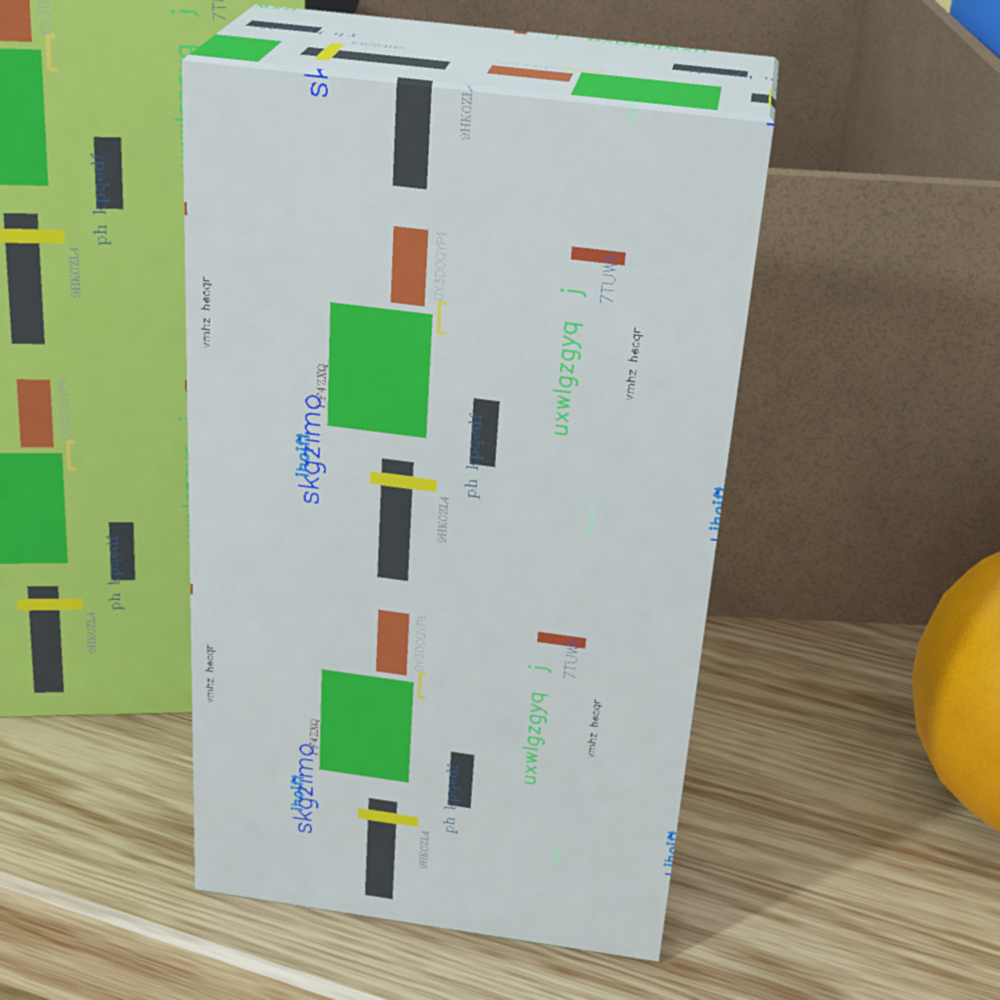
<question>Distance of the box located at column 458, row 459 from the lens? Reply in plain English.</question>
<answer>The box located at column 458, row 459 is at a depth of 31.1 cm.</answer>
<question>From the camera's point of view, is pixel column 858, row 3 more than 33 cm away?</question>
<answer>yep</answer>
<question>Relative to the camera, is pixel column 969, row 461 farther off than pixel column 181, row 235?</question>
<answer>yep</answer>
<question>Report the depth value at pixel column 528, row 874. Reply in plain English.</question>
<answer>Along the camera's viewing axis, pixel column 528, row 874 is 34.9 cm out.</answer>
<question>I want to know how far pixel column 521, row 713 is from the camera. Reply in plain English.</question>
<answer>The distance between the lens and pixel column 521, row 713 is 33.3 cm.</answer>
